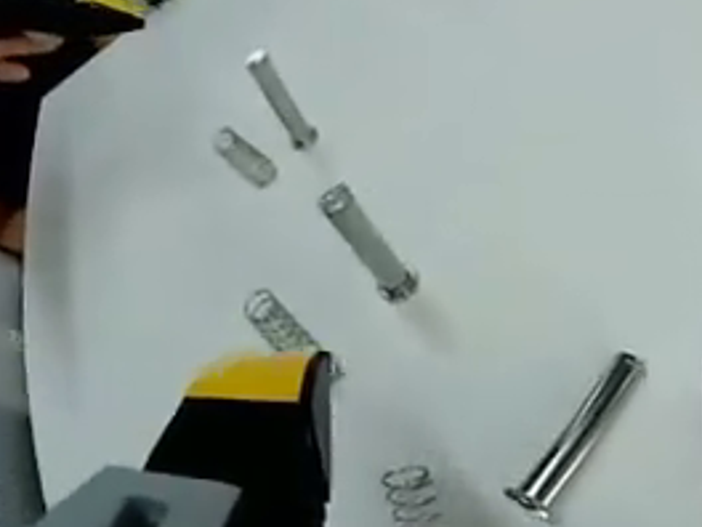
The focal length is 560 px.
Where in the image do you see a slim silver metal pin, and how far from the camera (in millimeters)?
(575,435), 155 millimeters

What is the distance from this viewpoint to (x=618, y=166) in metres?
0.204

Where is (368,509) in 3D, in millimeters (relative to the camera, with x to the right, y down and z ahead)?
(1, 82, 174)

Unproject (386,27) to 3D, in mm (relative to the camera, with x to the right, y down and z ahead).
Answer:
(20, -150, 341)

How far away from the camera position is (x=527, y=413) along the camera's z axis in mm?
169

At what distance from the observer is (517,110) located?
24.8 cm

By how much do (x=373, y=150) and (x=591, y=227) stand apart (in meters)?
0.119

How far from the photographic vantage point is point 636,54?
235 mm

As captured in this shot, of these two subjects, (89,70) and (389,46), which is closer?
(389,46)

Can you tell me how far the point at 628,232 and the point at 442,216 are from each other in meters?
0.076

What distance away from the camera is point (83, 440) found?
24.6 centimetres

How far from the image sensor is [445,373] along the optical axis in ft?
0.624

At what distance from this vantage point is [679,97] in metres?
0.209

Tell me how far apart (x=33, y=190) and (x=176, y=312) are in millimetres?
261

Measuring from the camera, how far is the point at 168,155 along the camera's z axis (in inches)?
14.01

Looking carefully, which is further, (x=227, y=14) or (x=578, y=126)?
(x=227, y=14)

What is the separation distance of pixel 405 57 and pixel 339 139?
0.229ft

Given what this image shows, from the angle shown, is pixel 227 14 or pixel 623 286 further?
pixel 227 14
